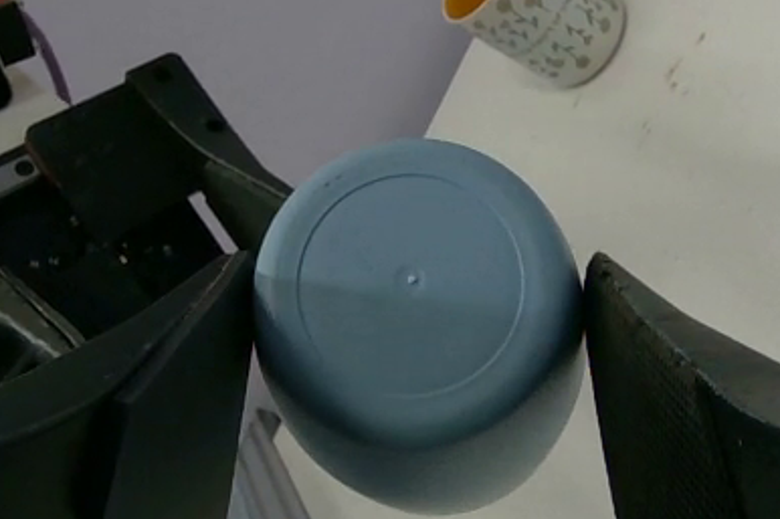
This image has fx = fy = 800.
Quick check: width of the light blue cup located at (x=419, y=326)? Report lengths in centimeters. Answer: approximately 5.2 cm
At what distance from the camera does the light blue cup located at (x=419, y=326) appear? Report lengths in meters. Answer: approximately 0.125 m
